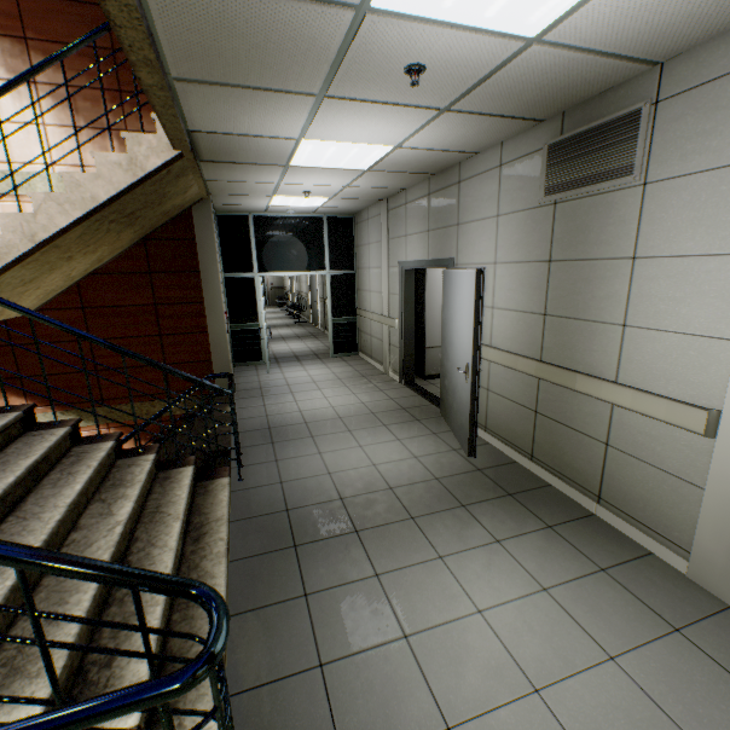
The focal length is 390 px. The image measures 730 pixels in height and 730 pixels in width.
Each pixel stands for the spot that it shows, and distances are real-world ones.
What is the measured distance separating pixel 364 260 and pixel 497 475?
595 cm

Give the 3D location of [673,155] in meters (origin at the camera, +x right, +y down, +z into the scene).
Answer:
(1.97, -1.34, 2.46)

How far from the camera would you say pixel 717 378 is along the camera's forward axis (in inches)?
91.8

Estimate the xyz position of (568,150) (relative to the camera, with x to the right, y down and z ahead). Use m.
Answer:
(1.68, -1.76, 3.19)

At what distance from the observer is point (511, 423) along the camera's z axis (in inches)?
167

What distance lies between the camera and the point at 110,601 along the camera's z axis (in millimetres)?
2120

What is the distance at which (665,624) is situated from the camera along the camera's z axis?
223 centimetres

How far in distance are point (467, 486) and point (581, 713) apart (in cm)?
200

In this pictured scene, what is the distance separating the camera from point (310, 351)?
1036 centimetres

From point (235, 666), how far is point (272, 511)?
1.40m

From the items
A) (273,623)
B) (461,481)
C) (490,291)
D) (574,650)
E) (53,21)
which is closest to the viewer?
(574,650)

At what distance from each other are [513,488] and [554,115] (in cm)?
333

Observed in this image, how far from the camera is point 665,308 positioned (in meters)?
2.59

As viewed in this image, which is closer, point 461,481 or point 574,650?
point 574,650

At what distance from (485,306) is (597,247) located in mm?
1559

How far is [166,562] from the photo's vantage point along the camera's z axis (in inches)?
94.2

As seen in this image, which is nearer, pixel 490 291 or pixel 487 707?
pixel 487 707

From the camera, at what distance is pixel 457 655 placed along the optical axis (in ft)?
6.89

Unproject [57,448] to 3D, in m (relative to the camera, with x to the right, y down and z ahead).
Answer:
(-2.37, 0.65, 3.01)

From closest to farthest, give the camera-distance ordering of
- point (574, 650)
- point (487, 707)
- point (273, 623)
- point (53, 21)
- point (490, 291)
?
point (487, 707) → point (574, 650) → point (273, 623) → point (490, 291) → point (53, 21)

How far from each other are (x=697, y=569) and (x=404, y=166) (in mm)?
4766

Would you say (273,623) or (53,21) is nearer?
(273,623)

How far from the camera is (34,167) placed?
18.2 feet
